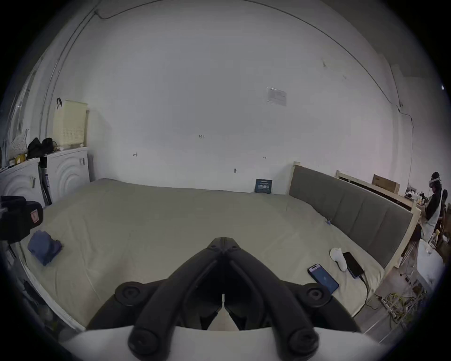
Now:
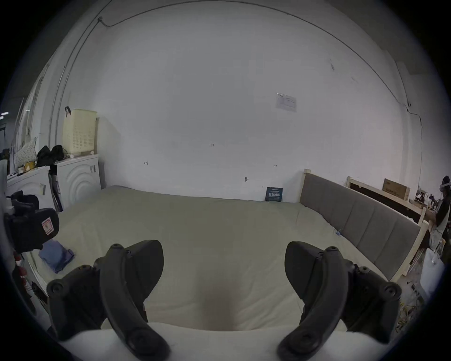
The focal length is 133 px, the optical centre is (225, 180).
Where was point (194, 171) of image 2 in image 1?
[184, 162]
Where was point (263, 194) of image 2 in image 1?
[252, 186]
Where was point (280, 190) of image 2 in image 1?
[270, 181]
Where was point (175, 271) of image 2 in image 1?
[164, 259]
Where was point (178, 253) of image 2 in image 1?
[168, 242]
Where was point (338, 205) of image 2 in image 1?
[328, 195]
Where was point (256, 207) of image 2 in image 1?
[246, 199]
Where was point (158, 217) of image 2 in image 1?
[147, 208]
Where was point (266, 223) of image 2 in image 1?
[256, 213]
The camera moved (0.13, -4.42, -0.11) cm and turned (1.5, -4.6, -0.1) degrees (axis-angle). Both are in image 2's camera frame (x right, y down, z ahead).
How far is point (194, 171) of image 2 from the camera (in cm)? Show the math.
Match in image 1: (184, 162)
Lens distortion: small
With the camera's turn undone = (184, 162) rotated by (-1.5, 4.6, 0.1) degrees = (196, 166)
Disparity in y = 166 − 171 = -5 px, too small to triangulate
Estimated depth ≈ 119.4 cm
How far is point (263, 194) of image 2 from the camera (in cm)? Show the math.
Match in image 1: (252, 186)
Lens distortion: small
With the camera's turn undone = (252, 186) rotated by (-1.5, 4.6, 0.1) degrees = (263, 190)
Disparity in y = 190 − 194 = -4 px, too small to triangulate
Estimated depth ≈ 128.5 cm
